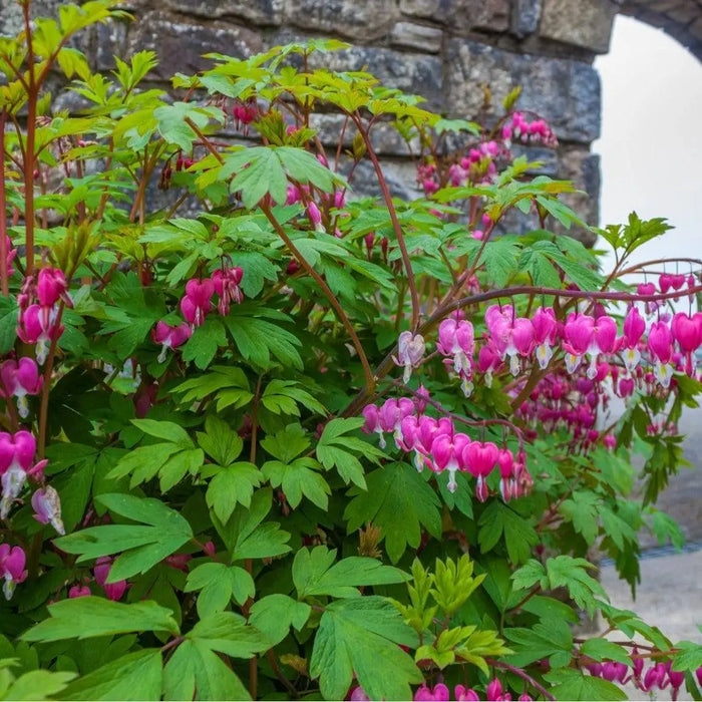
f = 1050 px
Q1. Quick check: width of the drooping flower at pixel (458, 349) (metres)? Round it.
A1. I'd say 0.02 metres.

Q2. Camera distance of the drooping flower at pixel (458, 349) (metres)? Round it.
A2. Roughly 0.64 metres.

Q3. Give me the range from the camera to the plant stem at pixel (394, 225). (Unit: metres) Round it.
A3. That's 0.66 metres.

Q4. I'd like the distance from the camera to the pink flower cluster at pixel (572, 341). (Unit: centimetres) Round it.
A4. The camera is 62 centimetres from the pink flower cluster at pixel (572, 341).

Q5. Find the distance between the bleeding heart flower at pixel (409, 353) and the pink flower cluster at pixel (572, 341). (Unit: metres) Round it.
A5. I get 0.10 metres.

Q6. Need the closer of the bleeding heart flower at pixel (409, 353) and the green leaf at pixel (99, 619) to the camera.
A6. Looks like the green leaf.

